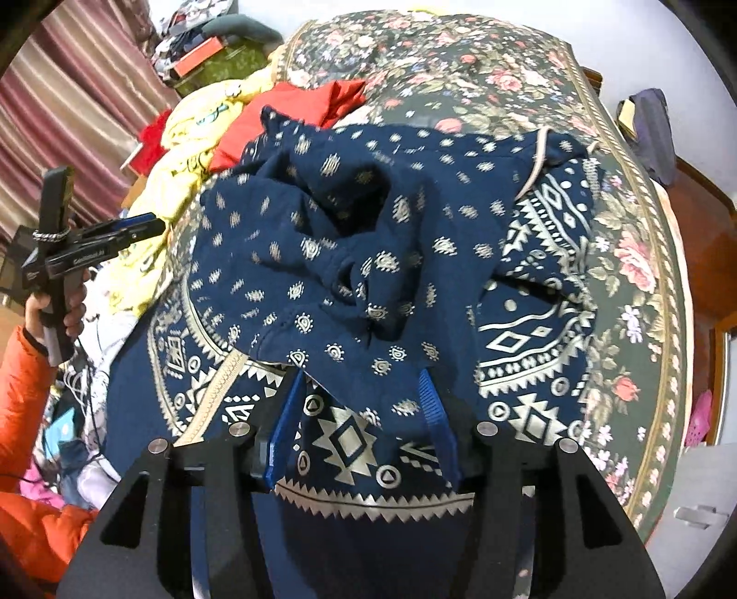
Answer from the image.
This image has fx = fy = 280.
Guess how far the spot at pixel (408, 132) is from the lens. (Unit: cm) 22.2
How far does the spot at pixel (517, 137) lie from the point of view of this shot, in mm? 189
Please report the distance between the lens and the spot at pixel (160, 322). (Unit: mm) 212
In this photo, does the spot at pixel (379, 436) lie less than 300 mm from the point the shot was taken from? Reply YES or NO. YES.
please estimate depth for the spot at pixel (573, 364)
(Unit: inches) 5.1
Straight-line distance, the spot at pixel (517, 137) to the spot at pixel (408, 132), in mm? 99
